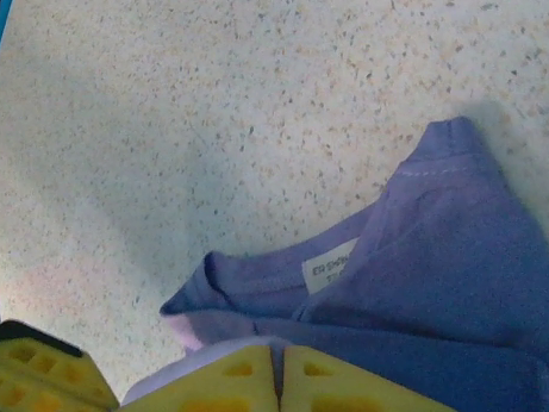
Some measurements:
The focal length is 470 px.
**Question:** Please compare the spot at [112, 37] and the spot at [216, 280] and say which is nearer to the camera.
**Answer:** The spot at [216, 280]

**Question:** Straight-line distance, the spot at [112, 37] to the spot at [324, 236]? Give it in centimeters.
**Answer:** 25.8 centimeters

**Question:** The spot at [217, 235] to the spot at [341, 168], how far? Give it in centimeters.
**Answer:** 8.8 centimeters

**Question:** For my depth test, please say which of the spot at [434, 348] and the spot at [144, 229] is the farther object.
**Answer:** The spot at [144, 229]

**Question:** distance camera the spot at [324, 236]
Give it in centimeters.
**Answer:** 22.0 centimeters

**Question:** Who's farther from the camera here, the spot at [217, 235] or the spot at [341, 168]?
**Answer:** The spot at [217, 235]

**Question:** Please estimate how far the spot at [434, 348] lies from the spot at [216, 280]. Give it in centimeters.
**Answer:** 12.7 centimeters

